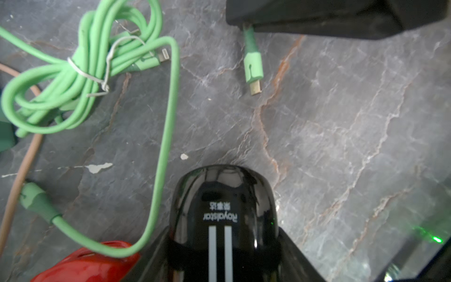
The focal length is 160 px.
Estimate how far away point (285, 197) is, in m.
0.11
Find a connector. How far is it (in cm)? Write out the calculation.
Pixel: (253, 71)
Endpoints: (243, 60), (261, 58)
Size in the image = sqrt((261 - 243)^2 + (60 - 58)^2) = 18 px
Real size: about 1.0 cm
Depth = focal length * real size / size in the image = 160 * 1.0 / 18 = 8.9 cm
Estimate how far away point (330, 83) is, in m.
0.11
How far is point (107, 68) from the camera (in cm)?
9.0
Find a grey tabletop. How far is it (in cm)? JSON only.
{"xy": [341, 146], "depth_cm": 11.0}
